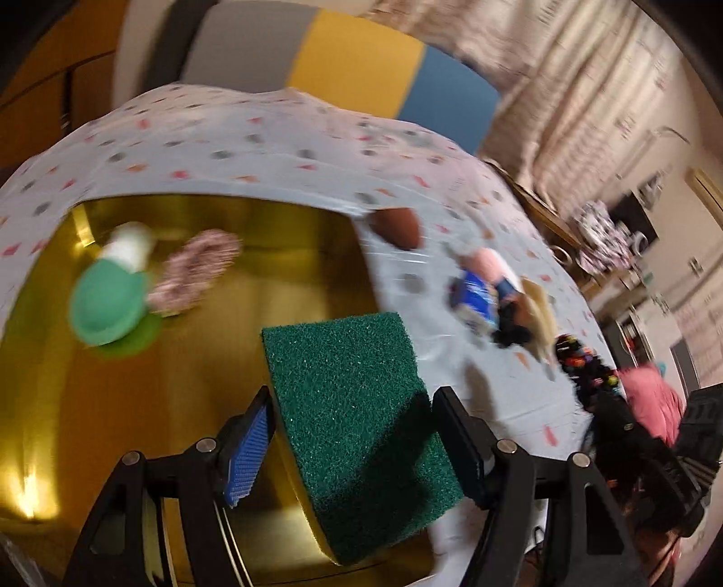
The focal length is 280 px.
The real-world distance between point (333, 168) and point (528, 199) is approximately 0.91 m.
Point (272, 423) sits 0.10 m from the camera.
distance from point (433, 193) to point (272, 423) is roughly 0.57 m
